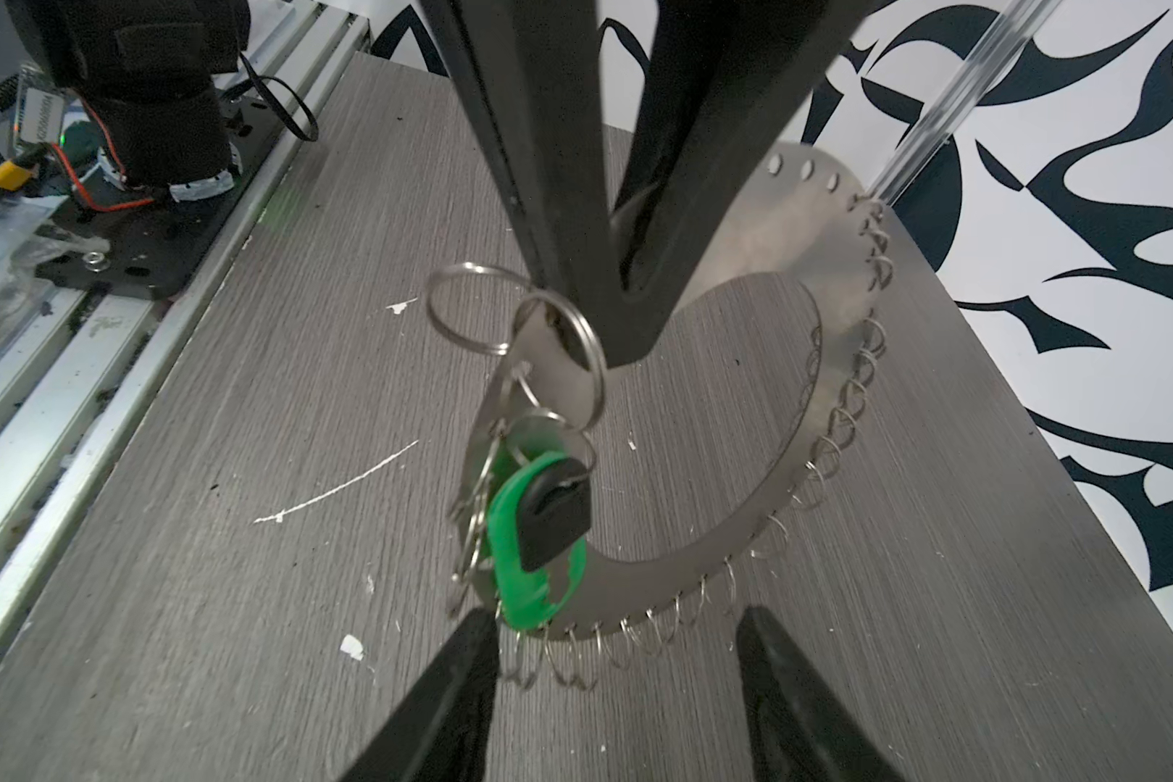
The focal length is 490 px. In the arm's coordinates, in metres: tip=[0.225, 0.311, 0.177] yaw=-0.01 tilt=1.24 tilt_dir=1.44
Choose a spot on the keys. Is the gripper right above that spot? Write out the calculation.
Keys: pixel (542, 538)
Going straight down, the gripper lands at: (490, 745)
Gap right in the image ≈ -0.016 m (measured in the arm's xy plane; from this camera angle, the point appears right of the landing spot)
Gap up in the image ≈ 0.015 m
Image right, in the arm's axes = (cos(yaw), sin(yaw)) = (cos(-0.01), sin(-0.01)) = (1.000, -0.010)
Image up, in the arm's axes = (-sin(yaw), cos(yaw)) = (0.010, 1.000)
Move = gap right * image right + gap up * image up = -0.016 * (1.000, -0.010) + 0.015 * (0.010, 1.000) = (-0.016, 0.015) m
New position = tip + move = (0.225, 0.311) + (-0.016, 0.015) = (0.209, 0.326) m
Distance to move = sqrt((-0.016)^2 + 0.015^2) = 0.022 m
Lined up (within 0.02 m)? 0.022 >= 0.02, so no
